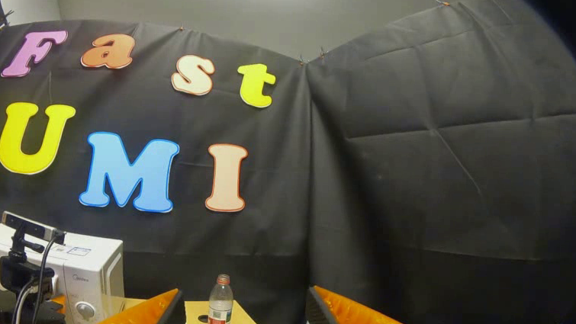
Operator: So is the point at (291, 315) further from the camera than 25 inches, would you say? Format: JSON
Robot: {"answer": true}
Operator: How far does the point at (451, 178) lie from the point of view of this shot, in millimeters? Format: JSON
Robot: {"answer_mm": 509}
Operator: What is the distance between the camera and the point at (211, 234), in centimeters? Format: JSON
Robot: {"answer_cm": 82}
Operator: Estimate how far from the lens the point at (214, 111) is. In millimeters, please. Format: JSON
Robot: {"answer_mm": 952}
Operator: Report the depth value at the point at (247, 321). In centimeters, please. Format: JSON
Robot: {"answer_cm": 59}
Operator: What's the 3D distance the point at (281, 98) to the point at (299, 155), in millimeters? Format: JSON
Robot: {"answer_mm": 326}
